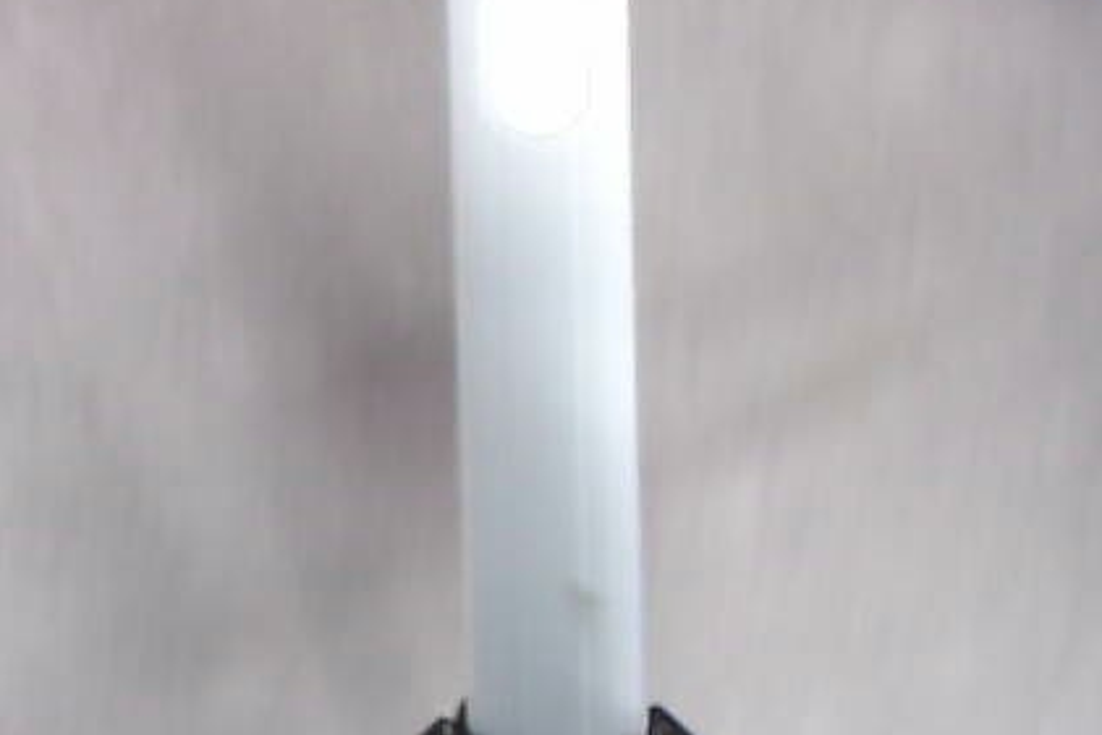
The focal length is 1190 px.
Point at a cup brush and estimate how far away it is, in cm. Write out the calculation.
Position in the image: (543, 404)
Opposite edges: (464, 508), (637, 504)
Size in the image = sqrt((637 - 464)^2 + (508 - 504)^2) = 173 px
Actual size: about 1.7 cm
Distance = focal length * actual size / size in the image = 1190 * 1.7 / 173 = 11.7 cm
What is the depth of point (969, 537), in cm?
31.9
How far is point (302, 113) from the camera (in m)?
0.353
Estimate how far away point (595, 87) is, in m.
0.112
